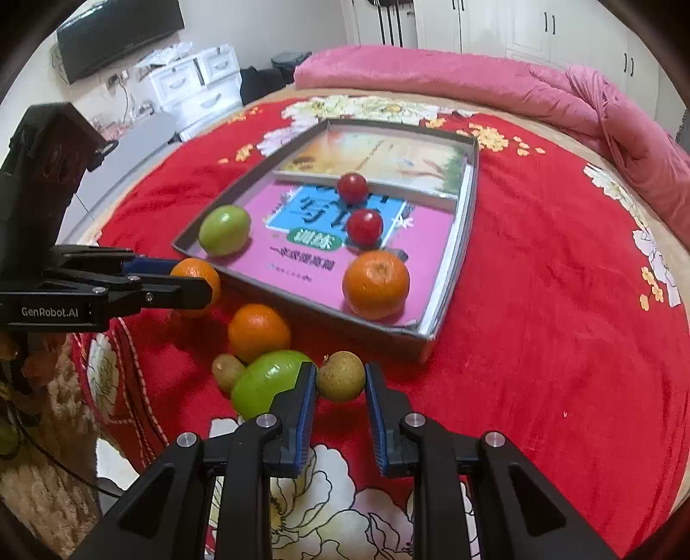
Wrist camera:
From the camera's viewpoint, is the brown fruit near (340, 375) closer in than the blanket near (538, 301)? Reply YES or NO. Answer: YES
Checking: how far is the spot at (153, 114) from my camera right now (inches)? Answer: Roughly 29.8 in
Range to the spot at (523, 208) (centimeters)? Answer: Roughly 21.0 cm
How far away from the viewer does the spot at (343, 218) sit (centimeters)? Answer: Roughly 22.8 cm
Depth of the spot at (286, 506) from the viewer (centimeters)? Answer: Roughly 11.5 cm
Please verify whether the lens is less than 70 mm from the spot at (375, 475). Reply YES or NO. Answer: NO
